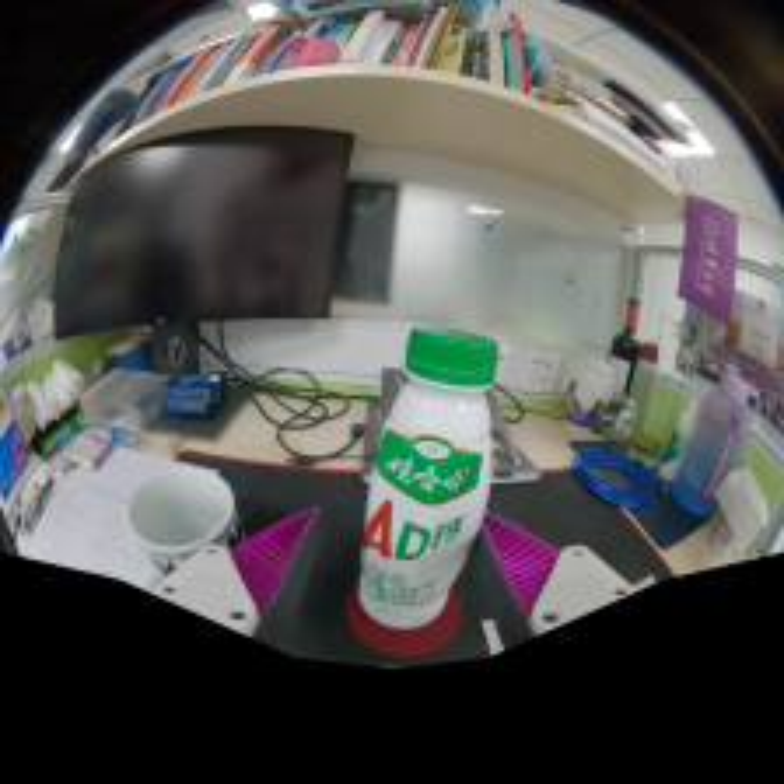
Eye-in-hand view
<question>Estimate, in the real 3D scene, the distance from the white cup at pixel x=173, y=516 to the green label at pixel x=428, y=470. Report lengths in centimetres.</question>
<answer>Approx. 19.3 cm.</answer>
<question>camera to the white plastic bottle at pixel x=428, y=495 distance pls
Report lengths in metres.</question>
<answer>Approx. 0.114 m.</answer>
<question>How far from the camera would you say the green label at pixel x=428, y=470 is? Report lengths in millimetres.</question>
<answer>Approx. 113 mm.</answer>
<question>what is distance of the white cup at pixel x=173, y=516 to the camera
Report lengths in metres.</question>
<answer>Approx. 0.165 m.</answer>
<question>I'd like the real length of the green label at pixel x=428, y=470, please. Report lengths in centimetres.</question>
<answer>Approx. 4.1 cm.</answer>
